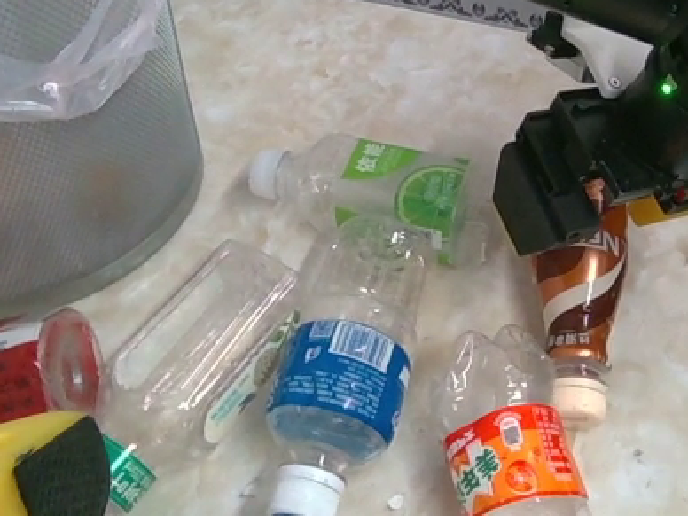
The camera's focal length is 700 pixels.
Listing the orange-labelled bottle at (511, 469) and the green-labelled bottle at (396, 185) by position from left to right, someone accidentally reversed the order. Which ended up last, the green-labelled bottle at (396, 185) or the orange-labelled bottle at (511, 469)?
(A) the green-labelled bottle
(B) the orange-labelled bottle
A
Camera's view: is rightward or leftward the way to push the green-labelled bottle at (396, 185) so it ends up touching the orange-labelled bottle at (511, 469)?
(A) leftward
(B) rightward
B
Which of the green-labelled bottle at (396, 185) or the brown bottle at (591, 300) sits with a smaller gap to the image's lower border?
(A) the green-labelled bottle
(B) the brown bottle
B
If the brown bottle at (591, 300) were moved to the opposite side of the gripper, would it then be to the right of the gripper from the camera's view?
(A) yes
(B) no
B
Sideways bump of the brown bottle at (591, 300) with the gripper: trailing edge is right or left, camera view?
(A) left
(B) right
A
